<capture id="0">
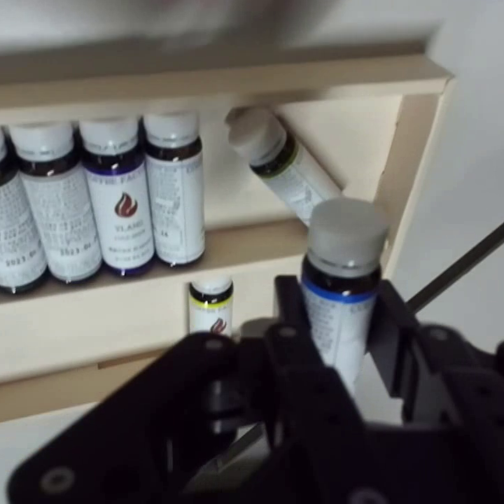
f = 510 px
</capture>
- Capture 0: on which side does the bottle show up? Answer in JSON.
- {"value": "right"}
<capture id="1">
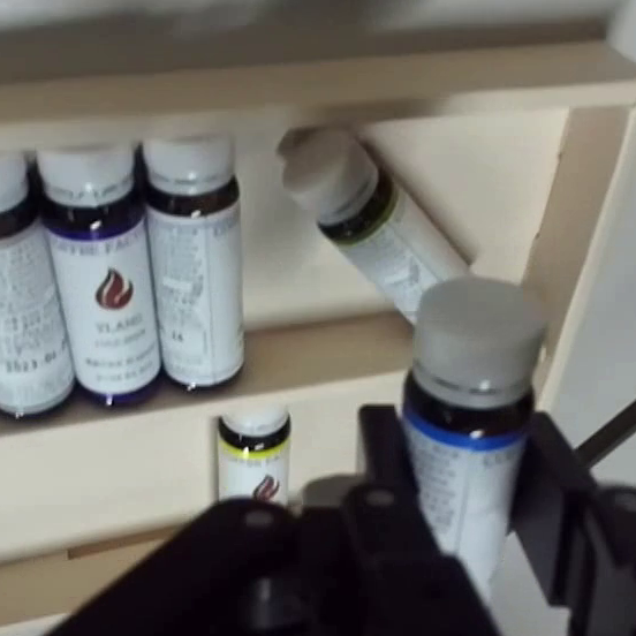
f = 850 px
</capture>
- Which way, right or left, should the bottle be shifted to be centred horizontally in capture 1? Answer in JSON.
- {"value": "left"}
